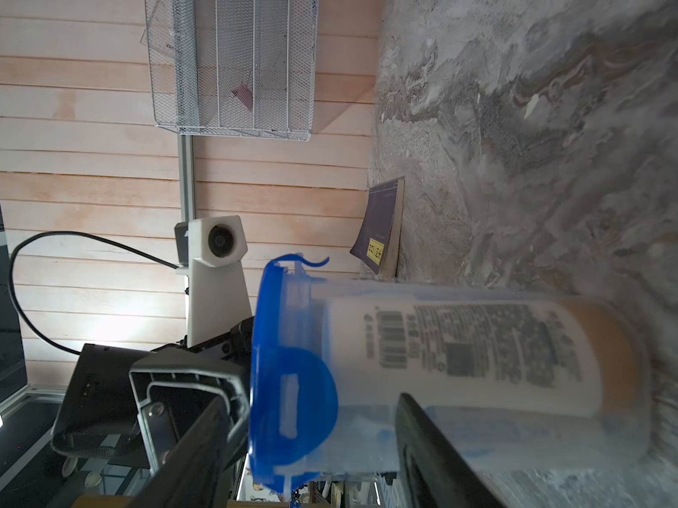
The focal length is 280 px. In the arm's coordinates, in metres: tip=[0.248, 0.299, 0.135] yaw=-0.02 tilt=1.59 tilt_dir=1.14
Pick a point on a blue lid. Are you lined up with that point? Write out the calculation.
Blue lid: pixel (264, 317)
Spot straight below the gripper: (443, 419)
Offset right in the picture ≈ 0.027 m, ignoring height (the point only appears left of the landing spot because of the viewpoint)
Offset up in the picture ≈ 0.008 m
Picture right, in the arm's axes = (cos(yaw), sin(yaw)) = (cos(-0.02), sin(-0.02)) = (1.000, -0.020)
Picture up, in the arm's axes = (-sin(yaw), cos(yaw)) = (0.020, 1.000)
Move = offset right × picture right + offset up × picture up = 0.027 × (1.000, -0.020) + 0.008 × (0.020, 1.000) = (0.027, 0.007) m
New position = tip + move = (0.248, 0.299) + (0.027, 0.007) = (0.275, 0.306) m
Distance to move = √(0.027² + 0.007²) = 0.028 m
Lined up (within 0.02 m)? 0.028 ≥ 0.02, so no
